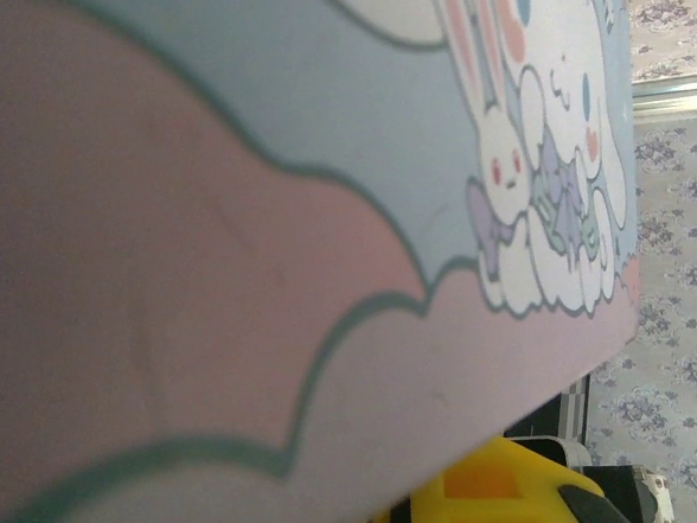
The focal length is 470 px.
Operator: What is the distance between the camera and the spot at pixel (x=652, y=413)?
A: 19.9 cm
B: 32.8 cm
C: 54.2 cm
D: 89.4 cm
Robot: C
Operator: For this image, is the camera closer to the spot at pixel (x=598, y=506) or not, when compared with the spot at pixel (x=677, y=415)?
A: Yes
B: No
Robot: A
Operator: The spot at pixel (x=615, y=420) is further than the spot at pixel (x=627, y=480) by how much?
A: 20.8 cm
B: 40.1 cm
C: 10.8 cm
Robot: B
